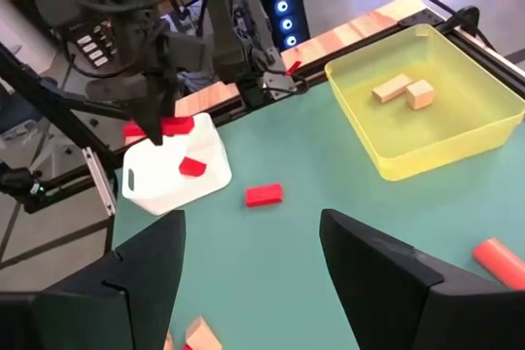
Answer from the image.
Query: Which way in the image should the bright red bar block at pixel (x=495, y=257) be dragged so it ends up nearer the deep red block at pixel (x=265, y=194), left or right?
Result: left
Query: To check whether a tray fits between them, you run a ruler from the bright red bar block at pixel (x=495, y=257) toward the deep red block at pixel (x=265, y=194). Which way in the picture does it point, right or left?
Result: left
